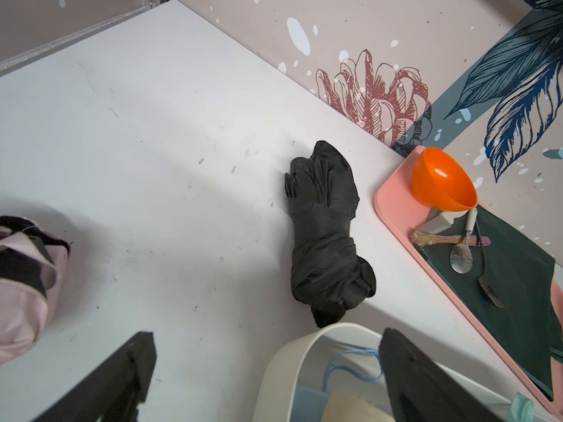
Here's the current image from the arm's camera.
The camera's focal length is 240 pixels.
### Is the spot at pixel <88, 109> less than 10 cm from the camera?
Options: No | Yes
No

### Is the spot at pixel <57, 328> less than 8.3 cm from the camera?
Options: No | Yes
No

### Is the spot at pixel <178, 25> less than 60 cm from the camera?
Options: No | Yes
Yes

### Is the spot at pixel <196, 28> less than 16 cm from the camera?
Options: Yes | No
No

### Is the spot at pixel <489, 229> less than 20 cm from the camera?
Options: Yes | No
No

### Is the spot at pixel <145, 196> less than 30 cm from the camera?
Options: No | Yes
Yes

